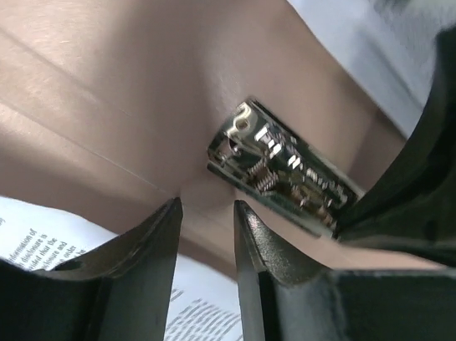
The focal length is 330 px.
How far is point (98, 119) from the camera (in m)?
0.127
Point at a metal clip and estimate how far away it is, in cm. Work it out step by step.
Position in the image: (286, 170)
Edge pixels: (261, 201), (304, 142)
Span in the image = √((304 − 261)² + (201 − 142)²) = 73 px
Real span ≈ 3.5 cm
Depth = focal length × real span / span in the image = 330 × 3.5 / 73 = 15.8 cm
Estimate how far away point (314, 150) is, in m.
0.157
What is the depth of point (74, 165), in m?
0.132
